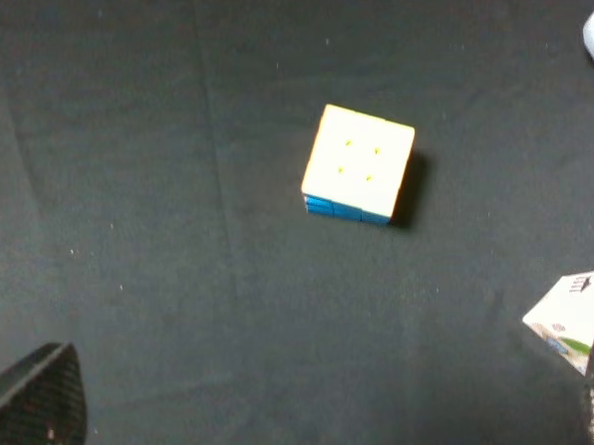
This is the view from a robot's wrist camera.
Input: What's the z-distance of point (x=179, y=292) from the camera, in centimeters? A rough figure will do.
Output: ~41cm
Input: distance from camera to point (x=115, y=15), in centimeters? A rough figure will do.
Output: ~43cm
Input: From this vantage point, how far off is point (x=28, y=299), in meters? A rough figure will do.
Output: ~0.41m
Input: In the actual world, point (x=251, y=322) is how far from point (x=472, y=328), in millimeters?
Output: ~146mm
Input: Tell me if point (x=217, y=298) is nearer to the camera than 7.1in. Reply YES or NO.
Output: NO
